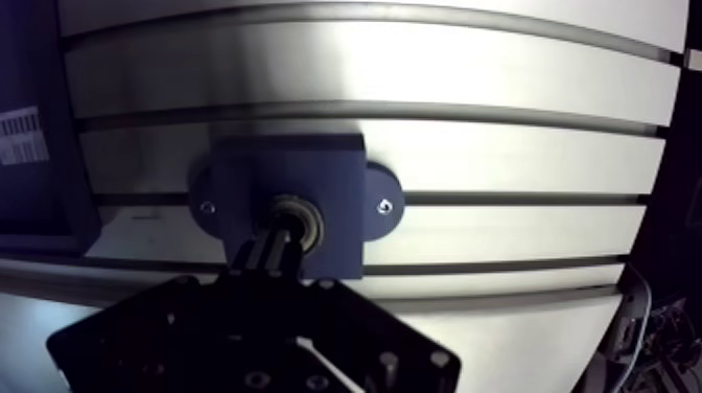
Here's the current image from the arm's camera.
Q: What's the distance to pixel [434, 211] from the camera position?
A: The camera is 22.6 cm from pixel [434, 211].
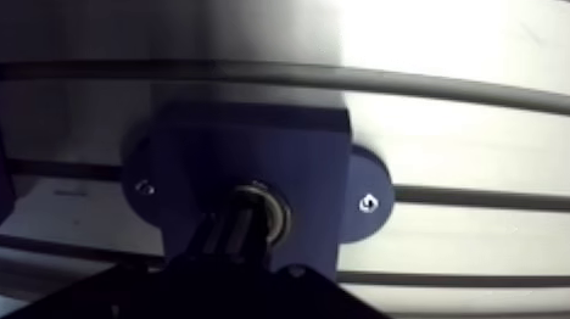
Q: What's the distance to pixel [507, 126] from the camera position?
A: The camera is 18.3 cm from pixel [507, 126].
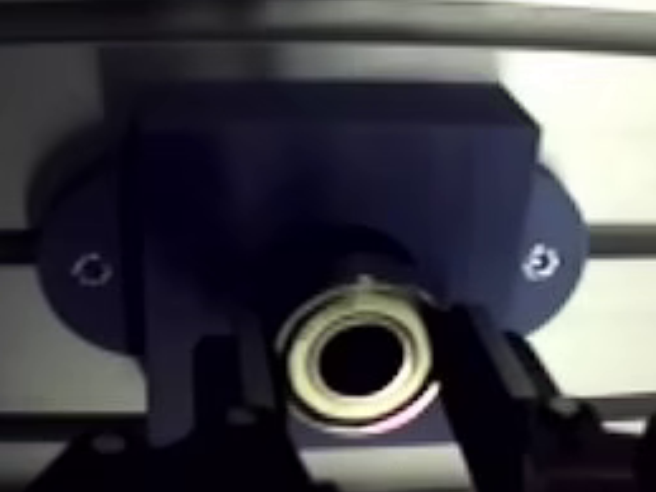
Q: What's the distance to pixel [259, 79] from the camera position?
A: The camera is 19.0 cm from pixel [259, 79].
